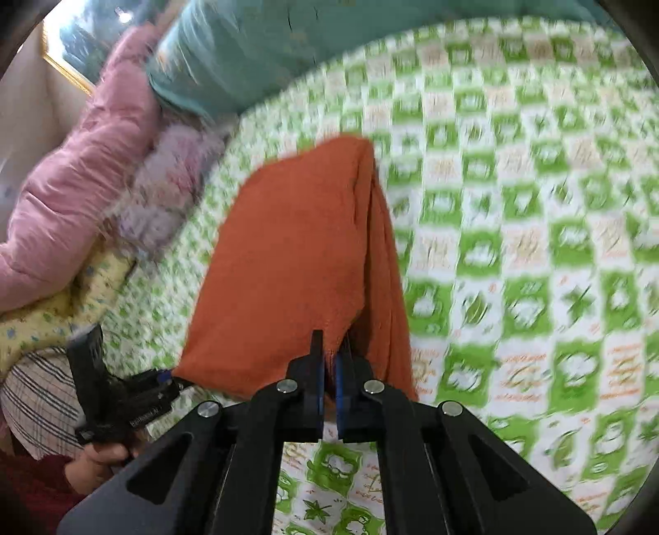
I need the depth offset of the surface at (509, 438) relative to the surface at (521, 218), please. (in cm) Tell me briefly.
Looks like -6.3 centimeters.
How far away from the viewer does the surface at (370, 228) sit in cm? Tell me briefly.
Approximately 19.5 centimeters.
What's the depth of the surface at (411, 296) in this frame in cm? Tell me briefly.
19.5 centimeters from the camera.
